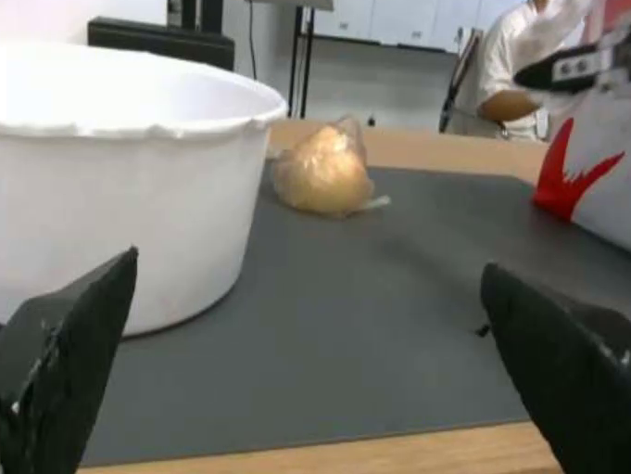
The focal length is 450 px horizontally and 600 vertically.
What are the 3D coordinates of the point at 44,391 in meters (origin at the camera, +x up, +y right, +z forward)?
(-0.022, -0.052, 0.080)

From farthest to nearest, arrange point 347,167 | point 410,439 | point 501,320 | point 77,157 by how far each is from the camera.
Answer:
point 347,167 > point 410,439 > point 77,157 > point 501,320

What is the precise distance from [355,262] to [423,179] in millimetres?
272

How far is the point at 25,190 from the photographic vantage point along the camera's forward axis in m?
0.206

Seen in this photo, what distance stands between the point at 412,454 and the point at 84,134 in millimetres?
203

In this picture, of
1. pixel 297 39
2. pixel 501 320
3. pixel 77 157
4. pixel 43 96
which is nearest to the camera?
pixel 501 320

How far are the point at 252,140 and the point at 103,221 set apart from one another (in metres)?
0.091

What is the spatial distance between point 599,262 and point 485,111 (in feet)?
5.505

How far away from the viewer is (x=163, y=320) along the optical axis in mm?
269

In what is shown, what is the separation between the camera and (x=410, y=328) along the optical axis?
33.9cm

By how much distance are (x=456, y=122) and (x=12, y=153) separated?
7.488 ft

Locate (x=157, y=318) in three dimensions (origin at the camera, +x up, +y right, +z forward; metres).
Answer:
(-0.037, -0.096, 0.266)

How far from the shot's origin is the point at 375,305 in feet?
1.163

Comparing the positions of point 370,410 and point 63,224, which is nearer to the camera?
point 63,224

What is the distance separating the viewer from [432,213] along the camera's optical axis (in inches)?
21.27

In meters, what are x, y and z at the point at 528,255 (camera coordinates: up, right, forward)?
(-0.016, 0.223, 0.493)

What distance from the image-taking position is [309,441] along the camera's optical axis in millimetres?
232

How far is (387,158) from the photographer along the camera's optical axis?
2.297ft

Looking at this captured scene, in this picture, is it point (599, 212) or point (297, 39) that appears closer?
point (599, 212)

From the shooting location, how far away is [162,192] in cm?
23.5

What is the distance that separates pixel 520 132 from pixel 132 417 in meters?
2.140

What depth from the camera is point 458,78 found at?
2.311 meters

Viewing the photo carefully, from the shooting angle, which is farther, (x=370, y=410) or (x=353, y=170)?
(x=353, y=170)
